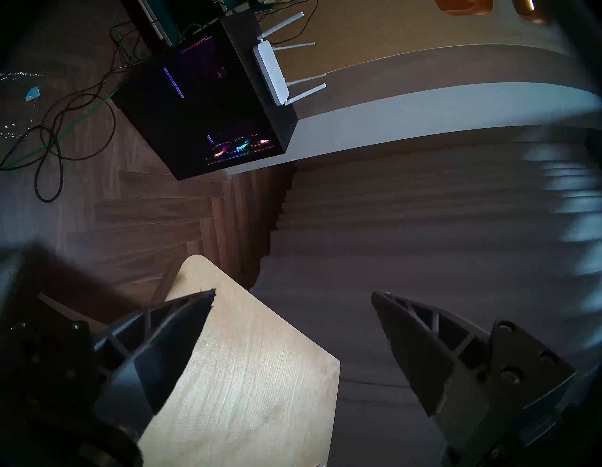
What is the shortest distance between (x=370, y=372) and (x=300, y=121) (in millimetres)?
1193

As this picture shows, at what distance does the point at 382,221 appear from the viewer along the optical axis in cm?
149.9

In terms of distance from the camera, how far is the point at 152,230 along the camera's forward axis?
88.1cm

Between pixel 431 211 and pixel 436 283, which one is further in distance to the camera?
pixel 431 211

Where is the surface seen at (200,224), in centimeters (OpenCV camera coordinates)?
(-48.9, -4.1, 113.3)

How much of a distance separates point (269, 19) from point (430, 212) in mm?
1529

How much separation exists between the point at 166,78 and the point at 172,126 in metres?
0.185

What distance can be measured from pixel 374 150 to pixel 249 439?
205.5 cm

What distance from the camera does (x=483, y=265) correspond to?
109.2 centimetres

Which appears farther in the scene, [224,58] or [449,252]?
[449,252]

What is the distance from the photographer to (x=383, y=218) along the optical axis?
1508mm

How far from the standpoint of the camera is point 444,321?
7.4cm

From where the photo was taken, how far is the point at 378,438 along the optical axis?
81.7cm

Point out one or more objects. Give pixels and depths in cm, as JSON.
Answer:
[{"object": "white router", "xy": [272, 71], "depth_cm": 69.4}, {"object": "dark computer case", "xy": [202, 106], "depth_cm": 71.3}]

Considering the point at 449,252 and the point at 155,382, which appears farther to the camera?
the point at 449,252

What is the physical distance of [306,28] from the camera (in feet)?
3.815

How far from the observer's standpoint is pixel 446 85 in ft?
2.472

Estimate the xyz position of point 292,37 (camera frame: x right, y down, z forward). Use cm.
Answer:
(-2.5, -116.4, 121.8)
